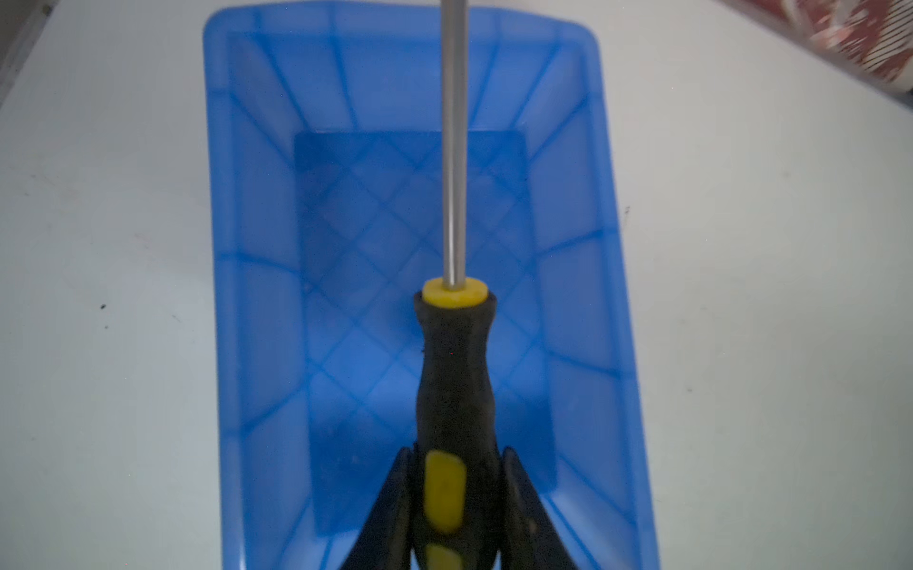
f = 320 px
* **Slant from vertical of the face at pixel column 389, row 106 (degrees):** 4
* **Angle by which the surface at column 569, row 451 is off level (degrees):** 88
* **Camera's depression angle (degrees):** 81
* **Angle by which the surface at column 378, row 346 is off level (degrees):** 1
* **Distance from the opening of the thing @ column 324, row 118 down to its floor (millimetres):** 56
